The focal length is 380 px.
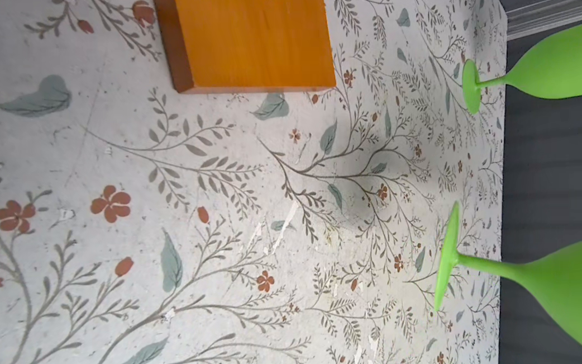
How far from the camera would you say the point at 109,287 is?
0.634 ft

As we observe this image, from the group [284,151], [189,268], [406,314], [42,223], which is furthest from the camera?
[406,314]

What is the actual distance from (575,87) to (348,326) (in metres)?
0.399

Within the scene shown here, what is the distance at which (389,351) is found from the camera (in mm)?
356

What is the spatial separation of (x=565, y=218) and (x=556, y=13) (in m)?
0.379

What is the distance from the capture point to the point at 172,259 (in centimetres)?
21.6

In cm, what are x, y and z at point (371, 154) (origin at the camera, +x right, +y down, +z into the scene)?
(7.8, -2.4, 35.3)

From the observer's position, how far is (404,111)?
1.317 feet

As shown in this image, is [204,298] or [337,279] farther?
[337,279]

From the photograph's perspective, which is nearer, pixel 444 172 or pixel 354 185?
pixel 354 185

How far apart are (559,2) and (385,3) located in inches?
21.38

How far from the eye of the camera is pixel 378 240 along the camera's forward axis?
353 millimetres

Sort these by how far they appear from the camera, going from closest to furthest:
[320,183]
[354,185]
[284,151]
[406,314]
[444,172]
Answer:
[284,151]
[320,183]
[354,185]
[406,314]
[444,172]

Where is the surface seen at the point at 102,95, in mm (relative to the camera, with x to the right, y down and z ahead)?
(-86, -37, 200)

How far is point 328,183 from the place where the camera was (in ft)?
1.010

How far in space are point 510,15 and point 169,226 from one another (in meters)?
0.820

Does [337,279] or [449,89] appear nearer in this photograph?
[337,279]

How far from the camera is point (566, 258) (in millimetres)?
199

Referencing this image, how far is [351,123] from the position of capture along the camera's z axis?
33.5cm

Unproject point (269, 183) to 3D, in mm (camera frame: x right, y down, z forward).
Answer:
(-13, 2, 265)

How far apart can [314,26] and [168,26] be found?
10.3cm

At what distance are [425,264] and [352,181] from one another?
16.5 cm

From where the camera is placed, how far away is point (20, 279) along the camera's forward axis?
0.565ft
